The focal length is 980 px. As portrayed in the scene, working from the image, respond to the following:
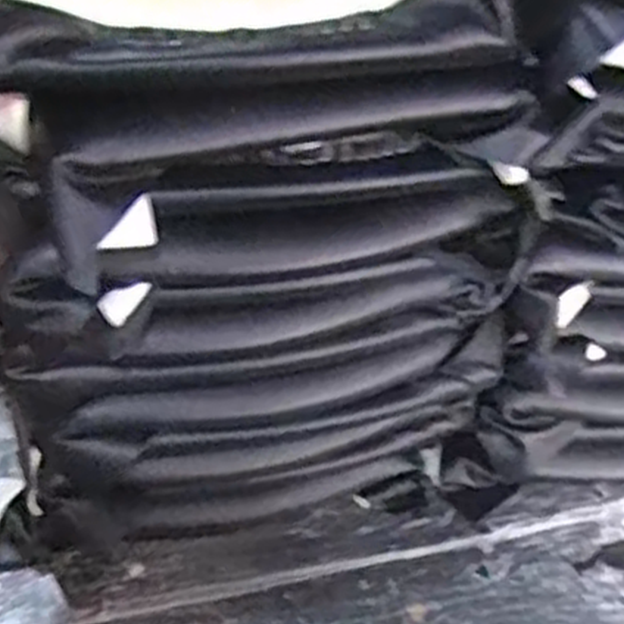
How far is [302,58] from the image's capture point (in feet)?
2.32

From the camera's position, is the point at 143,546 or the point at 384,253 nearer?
the point at 384,253

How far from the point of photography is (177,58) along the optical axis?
690mm

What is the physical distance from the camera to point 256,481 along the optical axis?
109.4cm

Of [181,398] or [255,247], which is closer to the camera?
[255,247]

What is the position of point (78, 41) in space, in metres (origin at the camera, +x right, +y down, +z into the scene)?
(-0.163, -0.189, 0.666)

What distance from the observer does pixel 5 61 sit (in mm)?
660

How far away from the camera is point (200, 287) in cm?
83.0

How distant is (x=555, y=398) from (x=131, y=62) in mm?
660

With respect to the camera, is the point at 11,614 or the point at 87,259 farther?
the point at 11,614

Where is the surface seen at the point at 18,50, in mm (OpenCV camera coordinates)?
(-203, -181, 657)

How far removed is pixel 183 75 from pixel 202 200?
0.11 m

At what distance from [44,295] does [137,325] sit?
83 mm

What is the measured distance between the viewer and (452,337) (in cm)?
102.2

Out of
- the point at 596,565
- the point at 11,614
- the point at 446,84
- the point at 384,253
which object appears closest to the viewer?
the point at 446,84

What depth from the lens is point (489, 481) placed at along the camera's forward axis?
3.937 ft

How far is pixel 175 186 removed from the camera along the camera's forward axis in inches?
29.35

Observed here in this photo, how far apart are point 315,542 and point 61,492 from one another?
0.29 metres

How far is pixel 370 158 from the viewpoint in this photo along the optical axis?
799 millimetres

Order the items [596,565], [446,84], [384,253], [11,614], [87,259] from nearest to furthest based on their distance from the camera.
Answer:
1. [87,259]
2. [446,84]
3. [384,253]
4. [11,614]
5. [596,565]

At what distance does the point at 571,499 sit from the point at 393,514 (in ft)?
0.74

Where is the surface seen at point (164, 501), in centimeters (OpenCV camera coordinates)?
(-15.8, 20.1, 105.8)

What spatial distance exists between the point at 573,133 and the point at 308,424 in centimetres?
41.1
